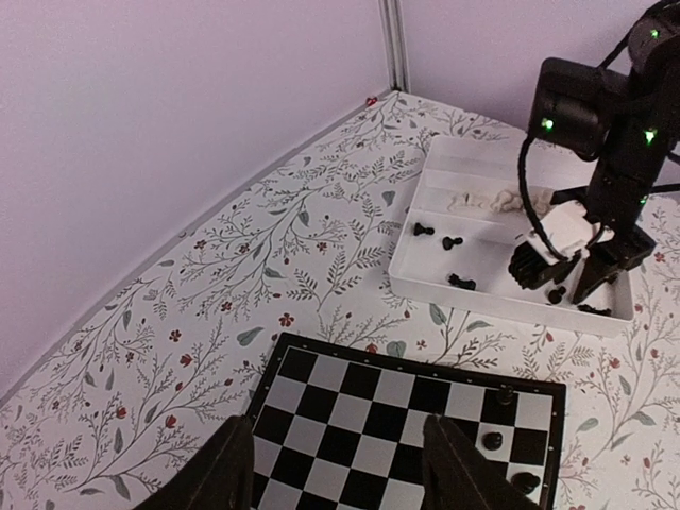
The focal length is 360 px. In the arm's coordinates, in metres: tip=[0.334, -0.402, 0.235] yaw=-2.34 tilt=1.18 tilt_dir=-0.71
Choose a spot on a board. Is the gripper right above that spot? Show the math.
Board: pixel (338, 413)
Spot straight below the gripper: (379, 486)
Offset right in the picture ≈ -0.033 m
Offset up in the picture ≈ 0.067 m
Picture right, in the arm's axes = (cos(yaw), sin(yaw)) = (cos(-2.34), sin(-2.34)) = (-0.696, -0.718)
Picture up, in the arm's axes = (-sin(yaw), cos(yaw)) = (0.718, -0.696)
Move = offset right * picture right + offset up * picture up = -0.033 * (-0.696, -0.718) + 0.067 * (0.718, -0.696) = (0.071, -0.023) m
Goal = tip + move = (0.334, -0.402) + (0.071, -0.023) = (0.405, -0.425) m
Distance to move = sqrt(0.071^2 + (-0.023)^2) = 0.075 m
Lined up (within 0.02 m)? 0.075 >= 0.02, so no
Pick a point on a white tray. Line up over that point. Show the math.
White tray: pixel (506, 300)
Spot straight below the gripper: (379, 486)
Offset right in the picture ≈ 0.132 m
Offset up in the picture ≈ 0.153 m
Picture right, in the arm's axes = (cos(yaw), sin(yaw)) = (cos(-2.34), sin(-2.34)) = (-0.696, -0.718)
Picture up, in the arm's axes = (-sin(yaw), cos(yaw)) = (0.718, -0.696)
Move = offset right * picture right + offset up * picture up = 0.132 * (-0.696, -0.718) + 0.153 * (0.718, -0.696) = (0.018, -0.201) m
Goal = tip + move = (0.334, -0.402) + (0.018, -0.201) = (0.352, -0.603) m
Distance to move = sqrt(0.018^2 + (-0.201)^2) = 0.202 m
Lined up before moving (within 0.02 m)? 0.202 >= 0.02, so no
